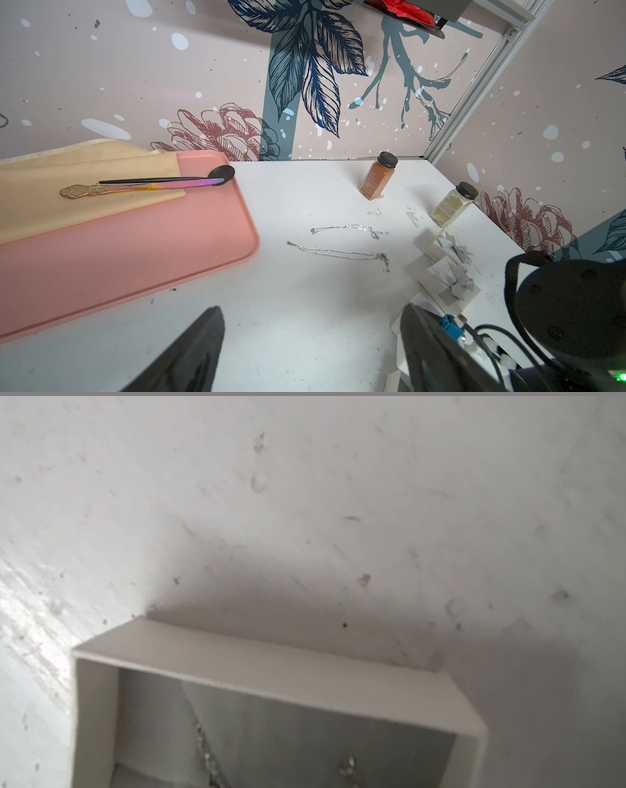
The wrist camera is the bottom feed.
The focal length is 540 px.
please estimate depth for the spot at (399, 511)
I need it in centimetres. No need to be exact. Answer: Roughly 12 centimetres.
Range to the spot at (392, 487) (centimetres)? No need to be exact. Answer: Roughly 12 centimetres.
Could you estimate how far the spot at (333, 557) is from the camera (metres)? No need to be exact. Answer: Roughly 0.12 metres.
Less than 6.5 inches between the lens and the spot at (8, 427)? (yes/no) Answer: Yes.
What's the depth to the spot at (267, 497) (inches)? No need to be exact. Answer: Roughly 5 inches.
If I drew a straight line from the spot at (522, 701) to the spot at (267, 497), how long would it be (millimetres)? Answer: Roughly 69 millimetres.
